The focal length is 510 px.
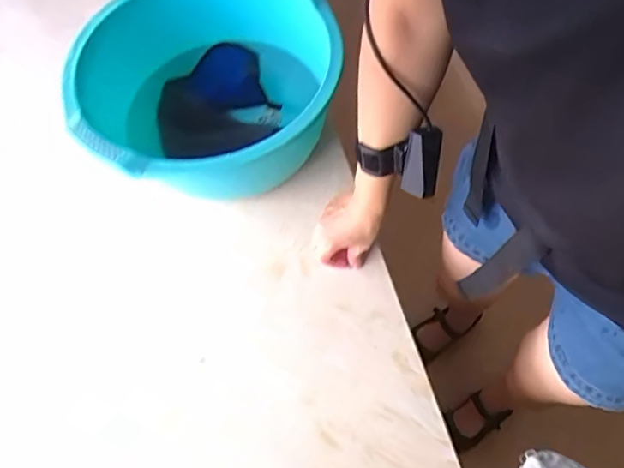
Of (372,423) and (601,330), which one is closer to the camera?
(601,330)

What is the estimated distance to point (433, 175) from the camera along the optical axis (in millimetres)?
523

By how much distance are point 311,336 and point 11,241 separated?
0.791m

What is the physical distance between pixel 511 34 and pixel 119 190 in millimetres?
1400

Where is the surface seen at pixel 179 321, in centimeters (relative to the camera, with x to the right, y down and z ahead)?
(-33.9, 23.4, 138.5)

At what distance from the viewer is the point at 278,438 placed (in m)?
0.624

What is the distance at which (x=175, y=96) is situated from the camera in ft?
2.721

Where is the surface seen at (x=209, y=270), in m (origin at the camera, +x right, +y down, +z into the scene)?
(-0.286, 0.109, 1.520)

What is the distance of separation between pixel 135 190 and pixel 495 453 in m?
1.159

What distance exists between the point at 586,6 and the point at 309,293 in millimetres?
541

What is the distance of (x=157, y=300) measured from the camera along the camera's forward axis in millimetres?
1433

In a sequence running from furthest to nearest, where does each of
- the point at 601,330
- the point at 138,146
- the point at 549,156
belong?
the point at 138,146 → the point at 601,330 → the point at 549,156

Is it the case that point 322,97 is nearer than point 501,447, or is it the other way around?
point 322,97

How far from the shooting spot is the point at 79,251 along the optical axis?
1.324 metres

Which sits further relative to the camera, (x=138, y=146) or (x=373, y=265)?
(x=138, y=146)

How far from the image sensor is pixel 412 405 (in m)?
0.601

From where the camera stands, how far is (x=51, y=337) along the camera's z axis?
3.761ft

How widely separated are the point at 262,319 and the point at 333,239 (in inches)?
6.16

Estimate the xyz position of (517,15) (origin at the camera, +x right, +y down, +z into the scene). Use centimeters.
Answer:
(9.3, -9.8, 22.5)

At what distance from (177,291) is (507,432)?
3.113ft

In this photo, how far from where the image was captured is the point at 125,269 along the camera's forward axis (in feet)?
4.584

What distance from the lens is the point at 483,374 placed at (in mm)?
1125

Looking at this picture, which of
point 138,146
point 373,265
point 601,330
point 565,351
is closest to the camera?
point 601,330
